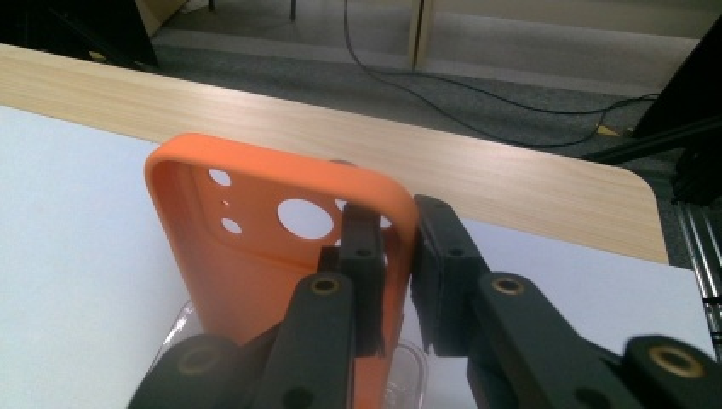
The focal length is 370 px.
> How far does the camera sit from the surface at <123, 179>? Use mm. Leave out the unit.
278
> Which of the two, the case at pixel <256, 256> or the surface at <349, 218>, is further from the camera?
case at pixel <256, 256>
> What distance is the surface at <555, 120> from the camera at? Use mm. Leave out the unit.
1316
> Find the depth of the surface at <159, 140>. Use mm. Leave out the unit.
336
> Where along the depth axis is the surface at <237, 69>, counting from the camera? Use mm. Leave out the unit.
1510
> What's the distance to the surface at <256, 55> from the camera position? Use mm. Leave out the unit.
1555
